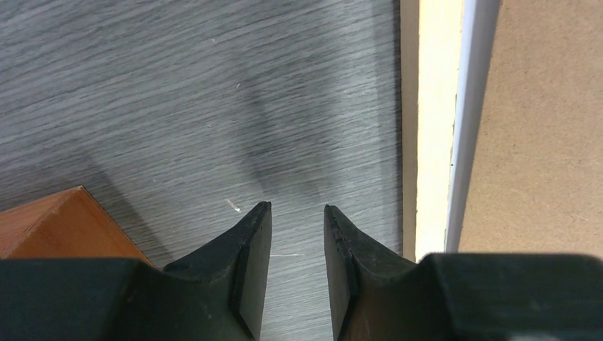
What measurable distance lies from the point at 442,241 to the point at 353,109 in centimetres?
7.9

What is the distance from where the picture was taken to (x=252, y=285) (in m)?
0.089

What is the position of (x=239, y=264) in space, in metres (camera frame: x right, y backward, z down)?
(-0.016, -0.079, 0.024)

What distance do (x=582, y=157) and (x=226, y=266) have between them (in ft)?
0.545

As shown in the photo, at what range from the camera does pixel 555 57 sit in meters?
0.117

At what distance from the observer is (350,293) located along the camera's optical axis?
0.066 metres

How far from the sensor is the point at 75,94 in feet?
0.420

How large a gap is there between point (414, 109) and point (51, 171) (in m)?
0.169

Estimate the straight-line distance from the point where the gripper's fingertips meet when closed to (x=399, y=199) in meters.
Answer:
0.056

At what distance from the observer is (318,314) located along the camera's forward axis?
21.0 cm

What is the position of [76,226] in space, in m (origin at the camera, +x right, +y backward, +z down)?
(-0.102, -0.138, 0.025)

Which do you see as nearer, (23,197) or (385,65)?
(385,65)

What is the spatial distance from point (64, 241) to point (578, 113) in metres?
0.225

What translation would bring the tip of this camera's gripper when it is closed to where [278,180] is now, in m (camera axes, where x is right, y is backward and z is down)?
(-0.009, -0.004, -0.014)

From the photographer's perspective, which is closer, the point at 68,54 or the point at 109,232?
the point at 68,54

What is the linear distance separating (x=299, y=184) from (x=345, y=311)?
0.088 meters

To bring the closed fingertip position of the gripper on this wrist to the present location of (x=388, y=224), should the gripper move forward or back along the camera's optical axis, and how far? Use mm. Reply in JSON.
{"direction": "forward", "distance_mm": 20}

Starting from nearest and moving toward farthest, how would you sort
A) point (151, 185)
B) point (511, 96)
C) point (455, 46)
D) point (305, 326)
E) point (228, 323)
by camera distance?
1. point (228, 323)
2. point (455, 46)
3. point (511, 96)
4. point (151, 185)
5. point (305, 326)

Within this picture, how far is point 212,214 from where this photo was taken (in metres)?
0.163

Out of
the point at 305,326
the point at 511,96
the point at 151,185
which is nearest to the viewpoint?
the point at 511,96

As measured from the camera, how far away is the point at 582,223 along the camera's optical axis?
16.4cm

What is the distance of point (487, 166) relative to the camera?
14.6 cm

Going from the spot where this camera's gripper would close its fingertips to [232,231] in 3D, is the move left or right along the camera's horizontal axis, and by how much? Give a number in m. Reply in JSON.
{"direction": "left", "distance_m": 0.021}

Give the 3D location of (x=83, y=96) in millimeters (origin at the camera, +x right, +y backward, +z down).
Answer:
(-92, -129, -32)

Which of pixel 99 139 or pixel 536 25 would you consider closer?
pixel 536 25

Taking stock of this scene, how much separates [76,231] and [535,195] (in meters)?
0.222

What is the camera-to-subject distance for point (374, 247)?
0.294 feet
